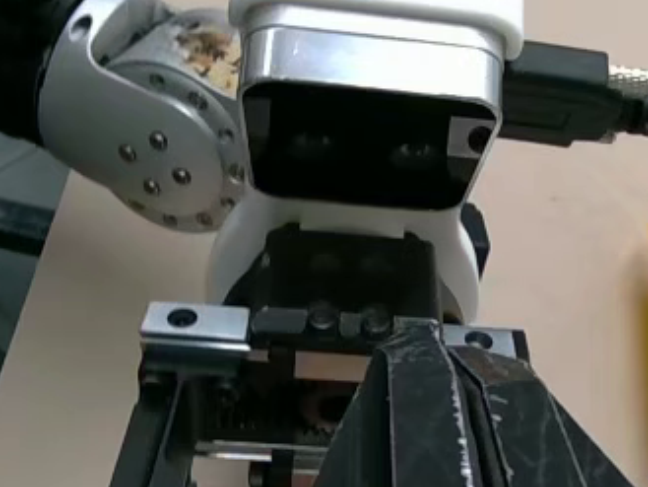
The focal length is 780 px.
**How far into the scene is the point at <286, 227>, counting from the camera (millimeters)? Number only.**
163

**Give me the range from the camera to the point at <448, 154>. (in millimeters) Number only.**
135

**The point at <71, 60> is how far from the camera (millimeters)? Number only.**
230

**How far from the camera would you say the point at <645, 344> is (millimeters)? Number only.**
344

**The point at <513, 373> and the point at <83, 38>: which is further from the camera?**
point at <83, 38>

**Please give distance of the point at <645, 344> from the point at <83, 38>. (in millimeters) Number only.**
263

**What's the z-distance of the point at <209, 162> from the camera (millimeters)? Number only.**
230

